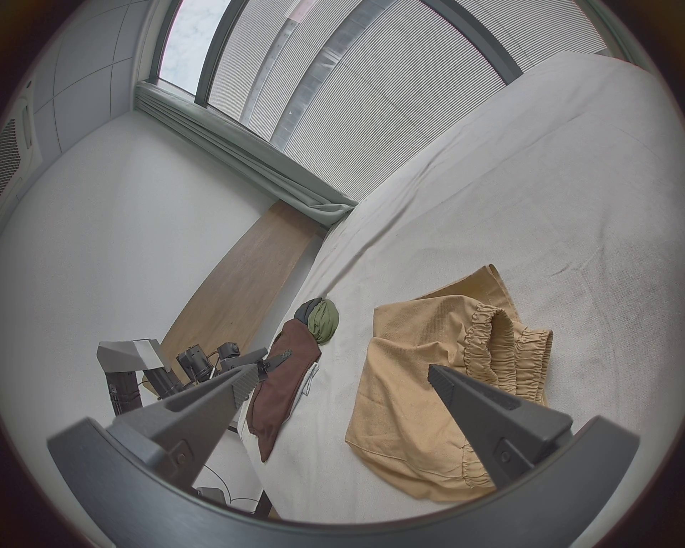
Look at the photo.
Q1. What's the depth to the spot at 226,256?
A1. Depth: 38.4 in.

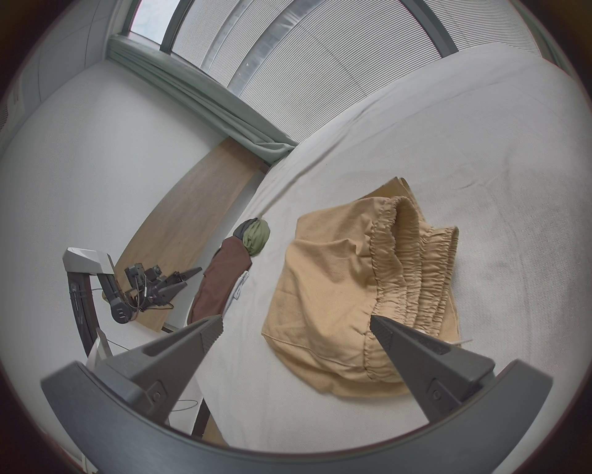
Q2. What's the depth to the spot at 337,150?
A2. Depth: 19.1 in.

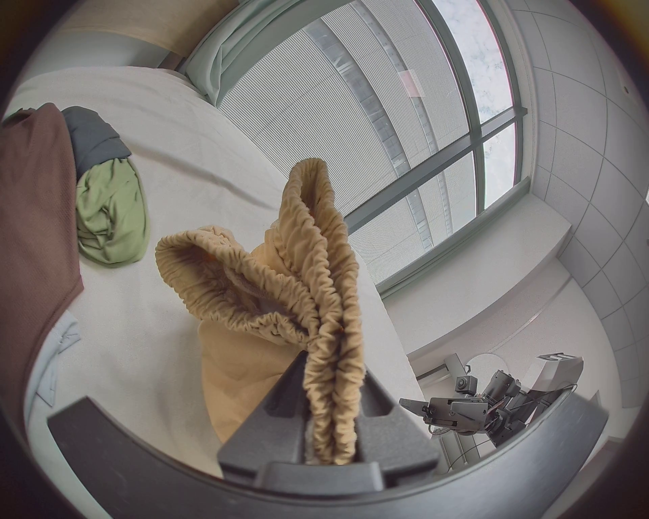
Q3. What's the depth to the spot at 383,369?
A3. Depth: 21.2 in.

